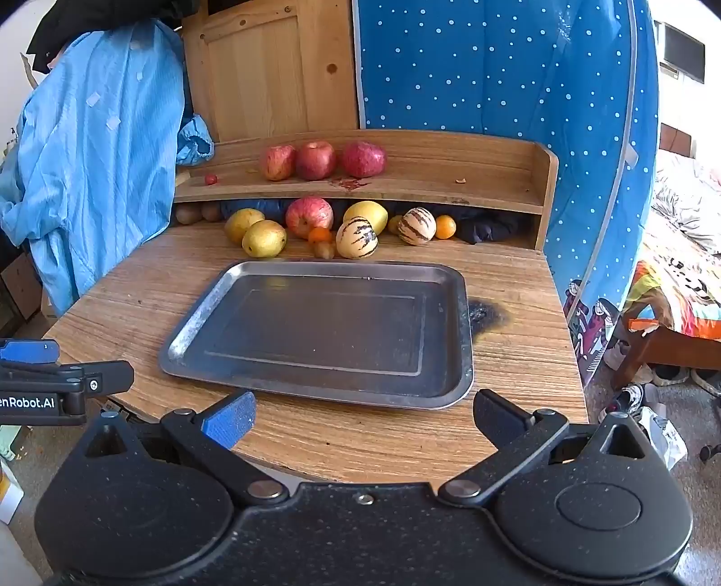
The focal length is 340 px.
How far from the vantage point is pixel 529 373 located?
10.63 inches

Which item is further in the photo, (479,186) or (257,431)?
(479,186)

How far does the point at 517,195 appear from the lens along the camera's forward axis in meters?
0.419

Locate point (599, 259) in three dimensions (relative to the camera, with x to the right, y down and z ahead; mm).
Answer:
(396, -87, 462)

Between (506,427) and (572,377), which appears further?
(572,377)

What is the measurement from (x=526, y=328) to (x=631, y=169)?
317mm

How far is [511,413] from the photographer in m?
0.097

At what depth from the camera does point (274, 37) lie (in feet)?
1.371

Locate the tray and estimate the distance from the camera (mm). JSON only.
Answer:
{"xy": [316, 334], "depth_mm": 332}

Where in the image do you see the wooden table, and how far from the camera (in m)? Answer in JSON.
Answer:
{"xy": [518, 361], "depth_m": 0.282}

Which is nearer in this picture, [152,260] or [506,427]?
[506,427]

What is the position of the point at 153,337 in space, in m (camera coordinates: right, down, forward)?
(-0.247, 0.031, 0.339)

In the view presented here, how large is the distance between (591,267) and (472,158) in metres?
0.277

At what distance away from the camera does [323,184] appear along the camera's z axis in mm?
485

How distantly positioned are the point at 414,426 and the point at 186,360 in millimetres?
233

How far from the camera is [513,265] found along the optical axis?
1.325ft

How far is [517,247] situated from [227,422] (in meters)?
0.452

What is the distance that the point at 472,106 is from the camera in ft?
1.417

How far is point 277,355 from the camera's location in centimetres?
31.1

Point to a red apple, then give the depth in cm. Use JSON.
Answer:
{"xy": [309, 217], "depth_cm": 45.0}
